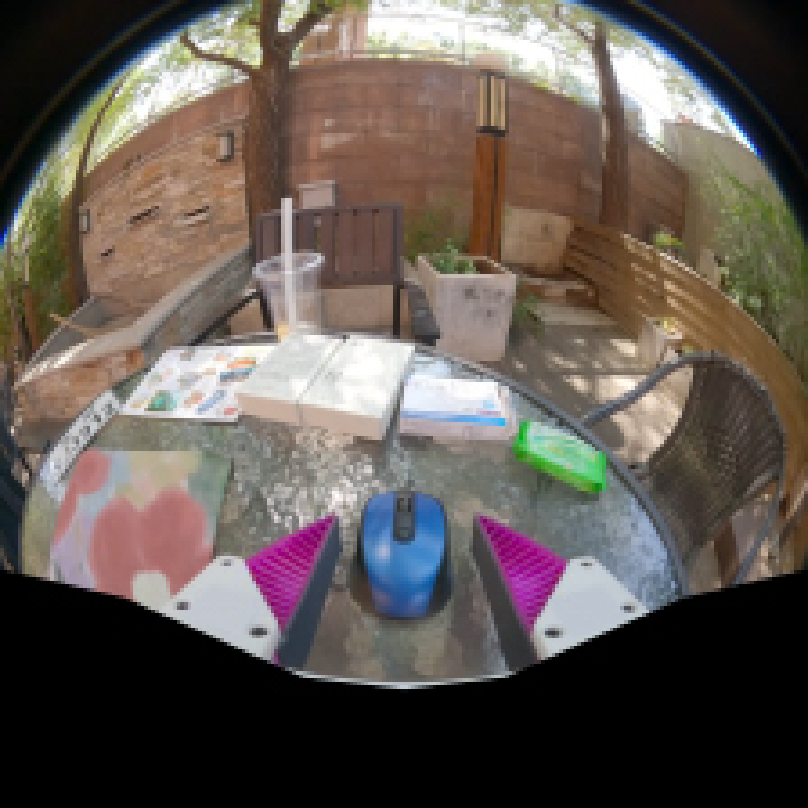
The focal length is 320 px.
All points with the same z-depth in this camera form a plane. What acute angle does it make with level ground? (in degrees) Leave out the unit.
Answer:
48
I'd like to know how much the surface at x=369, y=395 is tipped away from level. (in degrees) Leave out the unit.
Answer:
2
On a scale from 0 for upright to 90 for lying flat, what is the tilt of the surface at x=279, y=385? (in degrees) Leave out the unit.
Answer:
89
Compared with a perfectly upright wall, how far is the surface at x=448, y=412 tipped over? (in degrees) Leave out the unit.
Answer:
89
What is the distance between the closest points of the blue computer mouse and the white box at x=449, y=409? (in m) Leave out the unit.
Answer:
0.077
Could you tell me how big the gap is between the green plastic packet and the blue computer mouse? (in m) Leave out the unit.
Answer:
0.092
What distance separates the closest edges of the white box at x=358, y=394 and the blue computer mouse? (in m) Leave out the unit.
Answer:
0.072
